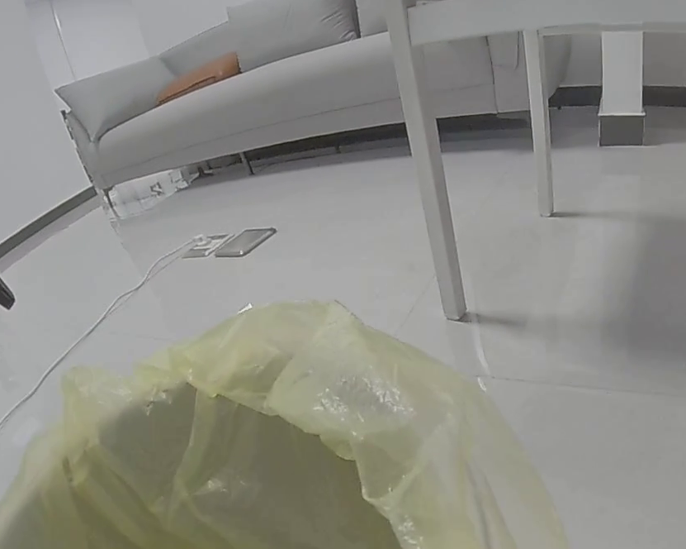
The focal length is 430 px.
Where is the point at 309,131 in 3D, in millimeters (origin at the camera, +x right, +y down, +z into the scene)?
(-132, -521, 1603)

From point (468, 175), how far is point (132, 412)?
1.097m

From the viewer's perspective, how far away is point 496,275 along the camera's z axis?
0.648 m

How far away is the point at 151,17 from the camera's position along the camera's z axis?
104.55 inches

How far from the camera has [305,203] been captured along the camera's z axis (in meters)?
1.301

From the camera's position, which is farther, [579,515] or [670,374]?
[670,374]

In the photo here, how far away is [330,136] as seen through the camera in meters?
1.902

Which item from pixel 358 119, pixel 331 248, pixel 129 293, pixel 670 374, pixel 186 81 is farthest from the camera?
pixel 186 81

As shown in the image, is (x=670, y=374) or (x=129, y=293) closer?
(x=670, y=374)

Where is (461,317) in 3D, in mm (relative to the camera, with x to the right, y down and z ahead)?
(164, 57, 577)

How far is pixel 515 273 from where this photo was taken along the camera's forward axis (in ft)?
2.087

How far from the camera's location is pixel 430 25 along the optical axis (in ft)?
1.320

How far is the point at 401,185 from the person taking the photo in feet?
3.929

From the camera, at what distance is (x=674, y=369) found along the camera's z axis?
0.366 m

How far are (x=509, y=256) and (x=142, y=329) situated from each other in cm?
74.9

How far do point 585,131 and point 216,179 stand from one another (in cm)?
168.7

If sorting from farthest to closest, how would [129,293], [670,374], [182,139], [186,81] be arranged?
1. [186,81]
2. [182,139]
3. [129,293]
4. [670,374]

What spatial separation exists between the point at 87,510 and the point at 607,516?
0.361 meters

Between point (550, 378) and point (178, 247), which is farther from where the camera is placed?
point (178, 247)

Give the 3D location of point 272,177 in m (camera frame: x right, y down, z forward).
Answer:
(-0.293, -0.393, 1.793)

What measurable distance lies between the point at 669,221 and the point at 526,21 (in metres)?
0.546

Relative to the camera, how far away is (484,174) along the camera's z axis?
1101 millimetres

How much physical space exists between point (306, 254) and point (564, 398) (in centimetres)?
66.3
